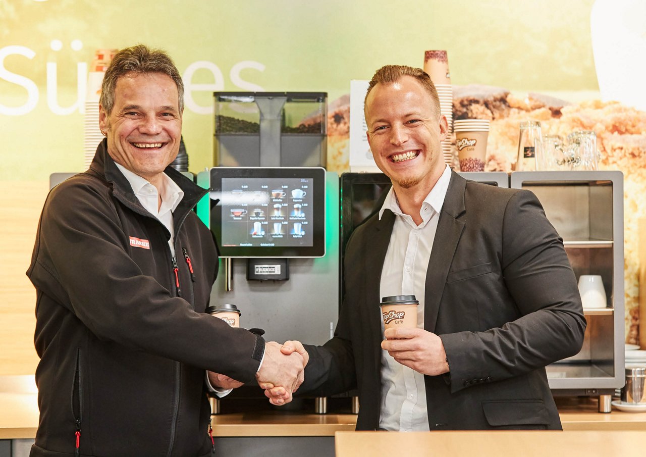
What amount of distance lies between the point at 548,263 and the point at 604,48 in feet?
6.31

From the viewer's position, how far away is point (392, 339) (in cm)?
193

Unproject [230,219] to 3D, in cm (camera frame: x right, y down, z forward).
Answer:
(-37, -4, 279)

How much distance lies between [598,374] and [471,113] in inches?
53.0

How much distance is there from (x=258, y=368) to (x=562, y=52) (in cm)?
238

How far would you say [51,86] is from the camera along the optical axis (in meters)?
3.46

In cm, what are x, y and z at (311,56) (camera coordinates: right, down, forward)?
(-6, -84, 347)

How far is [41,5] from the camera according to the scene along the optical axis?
136 inches

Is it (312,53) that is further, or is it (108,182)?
(312,53)

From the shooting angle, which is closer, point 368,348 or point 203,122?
point 368,348

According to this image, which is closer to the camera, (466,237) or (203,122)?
(466,237)

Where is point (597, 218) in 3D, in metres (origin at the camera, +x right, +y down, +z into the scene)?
(1.21, -0.04, 3.13)

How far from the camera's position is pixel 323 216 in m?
2.79

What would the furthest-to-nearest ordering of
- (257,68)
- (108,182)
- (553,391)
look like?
(257,68) → (553,391) → (108,182)

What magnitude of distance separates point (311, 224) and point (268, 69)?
1039 millimetres

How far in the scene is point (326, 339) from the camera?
9.29 ft

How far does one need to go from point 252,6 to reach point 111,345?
210 cm

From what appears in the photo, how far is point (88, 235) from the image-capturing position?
1857 mm

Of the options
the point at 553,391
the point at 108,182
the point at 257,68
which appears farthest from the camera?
the point at 257,68

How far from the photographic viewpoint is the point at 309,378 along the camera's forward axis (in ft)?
7.55

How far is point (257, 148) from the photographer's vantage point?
295 centimetres

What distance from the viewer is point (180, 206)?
2.20 metres

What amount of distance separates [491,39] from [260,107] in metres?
1.29
